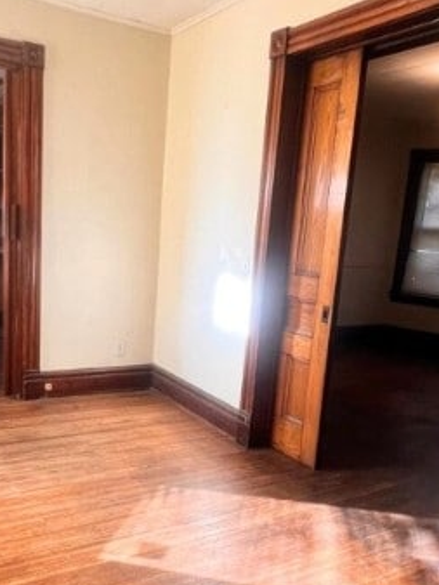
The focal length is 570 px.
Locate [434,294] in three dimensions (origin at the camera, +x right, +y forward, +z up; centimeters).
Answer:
(281, 746, -7)

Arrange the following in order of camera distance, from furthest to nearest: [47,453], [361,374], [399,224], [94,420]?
[399,224] → [361,374] → [94,420] → [47,453]

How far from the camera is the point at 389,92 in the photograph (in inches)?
238

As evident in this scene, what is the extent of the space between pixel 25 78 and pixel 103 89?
1.88 ft

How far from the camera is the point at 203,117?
438 cm

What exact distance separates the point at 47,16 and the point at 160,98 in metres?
0.96

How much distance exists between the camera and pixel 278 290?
371cm

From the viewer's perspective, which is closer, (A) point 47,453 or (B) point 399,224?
(A) point 47,453

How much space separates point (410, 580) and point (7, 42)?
13.5ft

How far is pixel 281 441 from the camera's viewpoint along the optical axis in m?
3.70

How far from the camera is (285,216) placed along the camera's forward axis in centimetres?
369

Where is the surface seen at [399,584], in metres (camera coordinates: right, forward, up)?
(0.76, 2.28, -1.24)

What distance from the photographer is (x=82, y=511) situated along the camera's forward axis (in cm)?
274

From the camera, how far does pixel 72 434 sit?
3748 millimetres

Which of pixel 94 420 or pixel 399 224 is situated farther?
pixel 399 224

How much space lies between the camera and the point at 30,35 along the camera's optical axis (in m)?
4.27

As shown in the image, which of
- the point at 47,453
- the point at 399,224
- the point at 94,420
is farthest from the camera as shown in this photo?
the point at 399,224

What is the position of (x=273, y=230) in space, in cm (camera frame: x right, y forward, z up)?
(34, 367, 37)

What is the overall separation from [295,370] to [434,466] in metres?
1.09

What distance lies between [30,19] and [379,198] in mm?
4868

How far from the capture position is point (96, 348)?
4705mm

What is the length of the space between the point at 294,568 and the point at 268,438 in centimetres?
146

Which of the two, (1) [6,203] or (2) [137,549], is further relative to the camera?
(1) [6,203]
